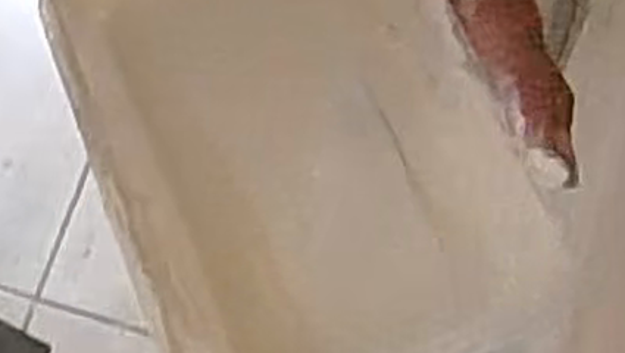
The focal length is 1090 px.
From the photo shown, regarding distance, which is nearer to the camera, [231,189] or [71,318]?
[231,189]

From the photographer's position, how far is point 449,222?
33.9cm

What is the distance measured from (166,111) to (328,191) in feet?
0.188

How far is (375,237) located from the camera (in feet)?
1.126

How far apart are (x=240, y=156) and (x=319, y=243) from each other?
3.8 centimetres

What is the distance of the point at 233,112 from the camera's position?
0.352 meters

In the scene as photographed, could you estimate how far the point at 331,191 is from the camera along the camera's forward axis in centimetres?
34.8

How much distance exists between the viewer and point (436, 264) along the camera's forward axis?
0.336 meters

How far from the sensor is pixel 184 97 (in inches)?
13.81

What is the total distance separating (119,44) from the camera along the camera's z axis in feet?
1.142

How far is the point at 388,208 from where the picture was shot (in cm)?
34.5

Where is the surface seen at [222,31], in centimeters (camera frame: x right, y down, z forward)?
(-2.9, -4.7, 35.4)

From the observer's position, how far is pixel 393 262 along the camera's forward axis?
34.0cm

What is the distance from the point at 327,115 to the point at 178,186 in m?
0.052

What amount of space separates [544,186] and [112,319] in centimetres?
70.5

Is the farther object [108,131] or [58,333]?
[58,333]

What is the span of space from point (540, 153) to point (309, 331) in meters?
0.092

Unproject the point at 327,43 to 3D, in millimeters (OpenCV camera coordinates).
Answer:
(5, -43, 355)

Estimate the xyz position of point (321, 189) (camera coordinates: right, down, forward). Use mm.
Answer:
(3, 4, 348)

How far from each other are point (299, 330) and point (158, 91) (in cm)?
8.7

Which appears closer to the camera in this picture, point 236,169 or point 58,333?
point 236,169
